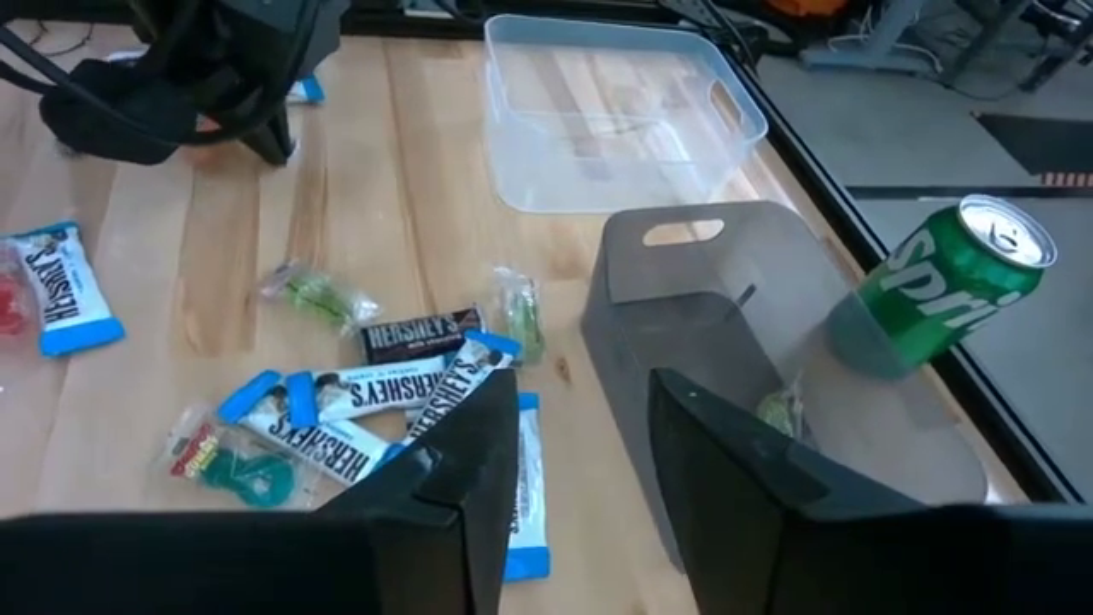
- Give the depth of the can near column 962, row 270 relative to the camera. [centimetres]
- around 30.1 centimetres
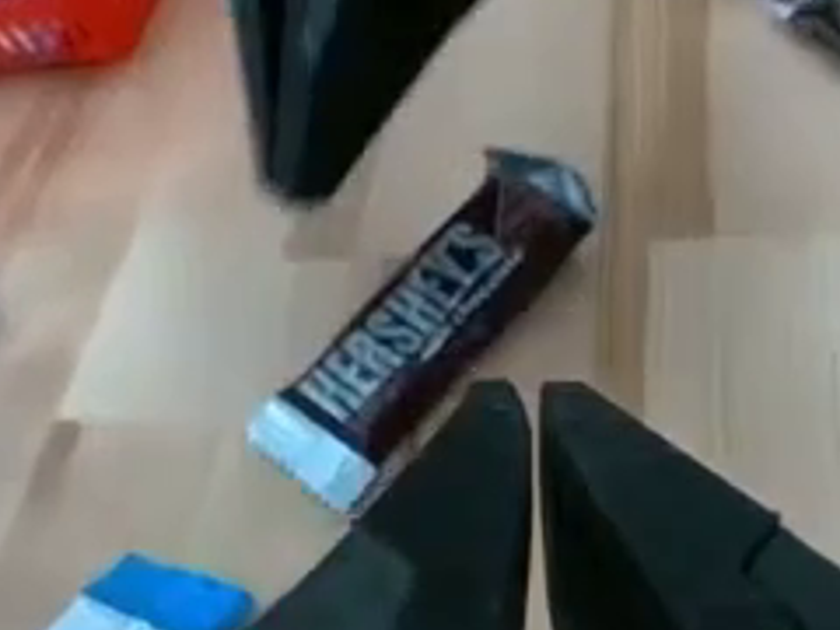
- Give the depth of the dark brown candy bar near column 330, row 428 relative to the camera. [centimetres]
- around 22.5 centimetres
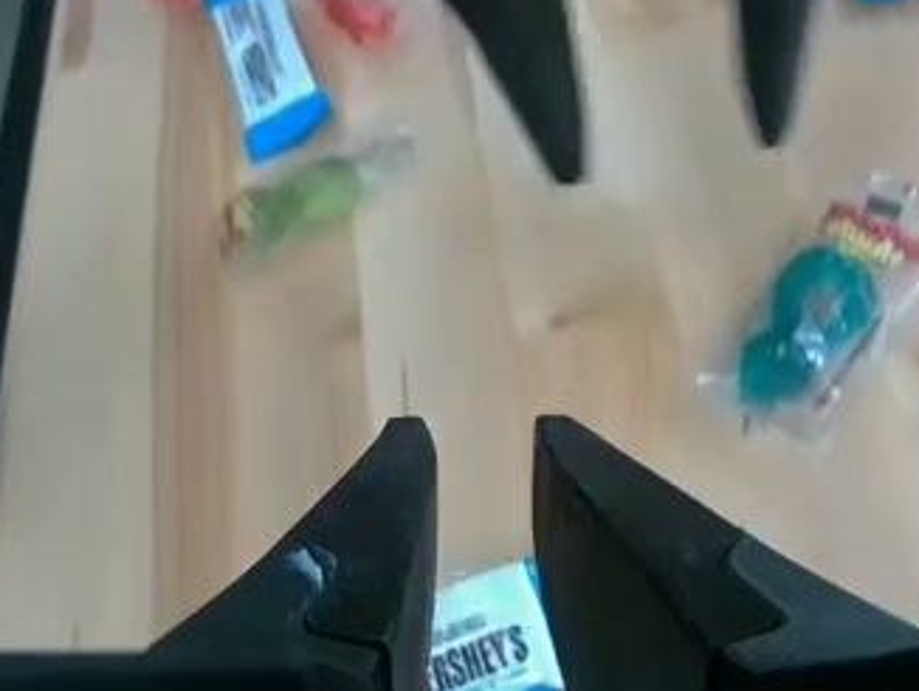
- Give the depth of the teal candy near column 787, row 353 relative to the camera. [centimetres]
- around 22.3 centimetres
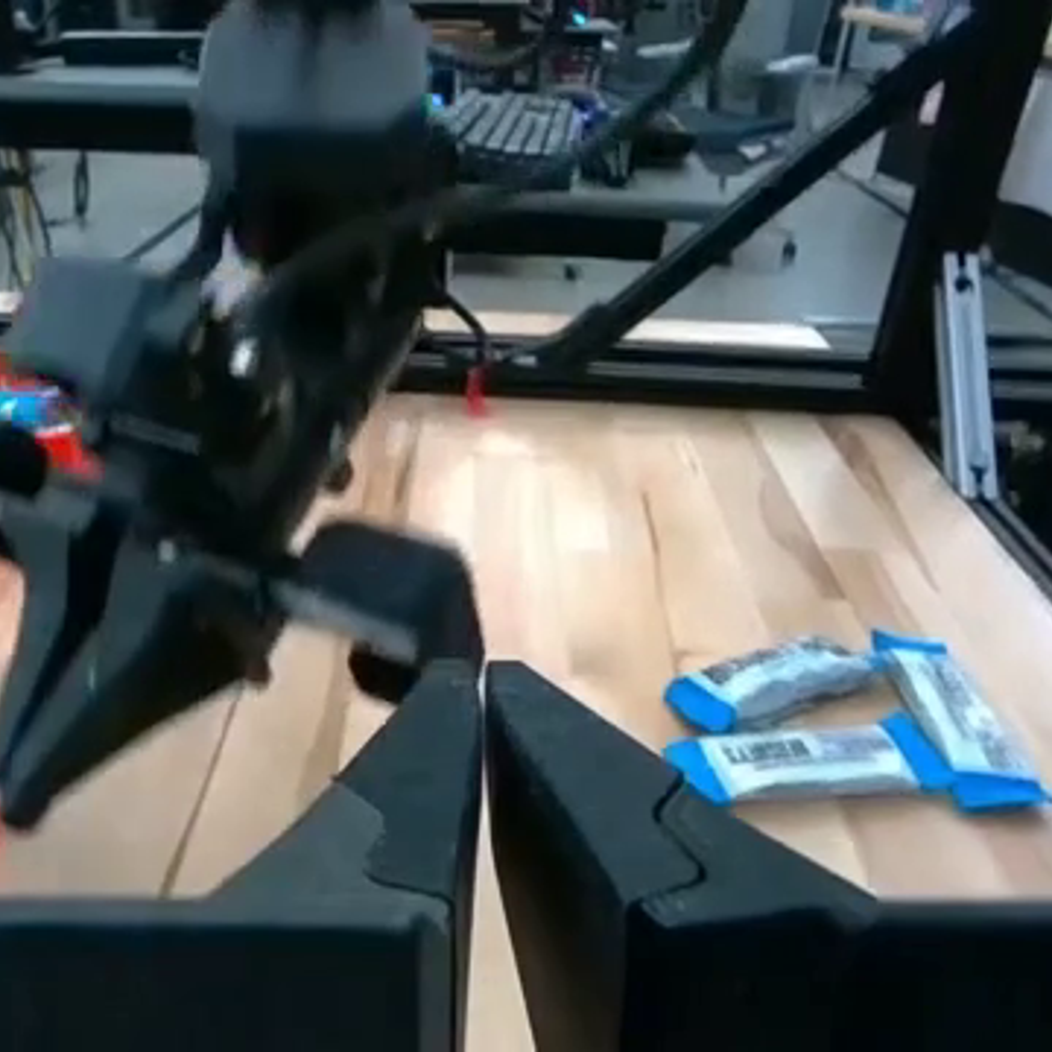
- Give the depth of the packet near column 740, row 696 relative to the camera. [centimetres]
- around 35.7 centimetres
